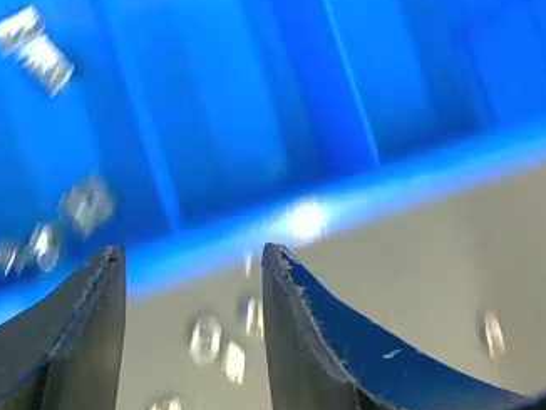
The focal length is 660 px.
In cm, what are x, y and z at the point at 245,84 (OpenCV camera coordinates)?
(-1.3, -5.7, 30.7)

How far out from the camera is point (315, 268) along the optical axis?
318mm

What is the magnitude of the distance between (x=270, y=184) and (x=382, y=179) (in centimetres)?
8.2

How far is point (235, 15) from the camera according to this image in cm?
30.7

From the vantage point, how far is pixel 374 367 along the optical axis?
0.082 metres

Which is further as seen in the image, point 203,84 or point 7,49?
point 203,84

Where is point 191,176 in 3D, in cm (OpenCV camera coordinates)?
(-3.8, -1.3, 30.0)

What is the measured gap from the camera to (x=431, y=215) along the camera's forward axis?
0.333m

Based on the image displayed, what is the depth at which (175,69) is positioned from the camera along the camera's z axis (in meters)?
0.299

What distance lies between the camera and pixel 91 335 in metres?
0.097

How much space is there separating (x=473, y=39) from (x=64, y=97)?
192 millimetres

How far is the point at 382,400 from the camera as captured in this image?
2.60 inches

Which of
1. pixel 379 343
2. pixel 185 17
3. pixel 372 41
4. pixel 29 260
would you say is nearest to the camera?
pixel 379 343

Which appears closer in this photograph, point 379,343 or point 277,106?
point 379,343

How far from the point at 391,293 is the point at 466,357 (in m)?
0.049

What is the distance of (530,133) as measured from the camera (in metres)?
0.252

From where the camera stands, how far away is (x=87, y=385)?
9.6cm

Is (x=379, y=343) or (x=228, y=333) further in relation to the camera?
(x=228, y=333)

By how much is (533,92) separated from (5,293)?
227mm

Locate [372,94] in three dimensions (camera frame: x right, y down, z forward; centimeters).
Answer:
(4.7, -5.4, 32.2)

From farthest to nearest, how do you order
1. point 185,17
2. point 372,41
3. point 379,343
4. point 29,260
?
1. point 372,41
2. point 185,17
3. point 29,260
4. point 379,343

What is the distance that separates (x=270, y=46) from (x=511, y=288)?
16.9cm

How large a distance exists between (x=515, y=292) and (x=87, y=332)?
11.35 inches
